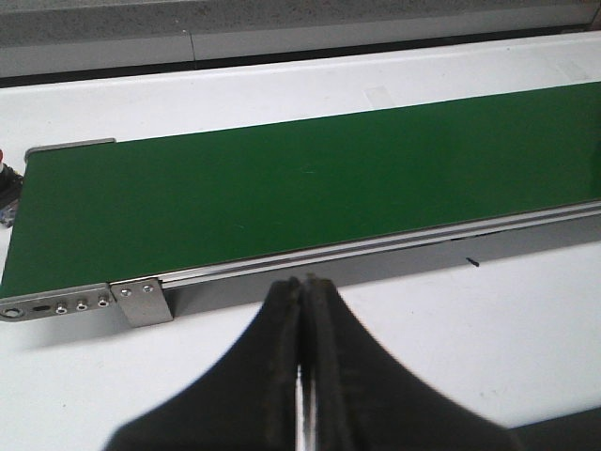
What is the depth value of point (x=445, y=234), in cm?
38.1 centimeters

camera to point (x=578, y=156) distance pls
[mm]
427 millimeters

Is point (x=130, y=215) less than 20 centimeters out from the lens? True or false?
False

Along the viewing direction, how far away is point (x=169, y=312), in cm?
37.8 centimeters

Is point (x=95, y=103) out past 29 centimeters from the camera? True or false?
True

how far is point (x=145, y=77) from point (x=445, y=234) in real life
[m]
0.431 meters

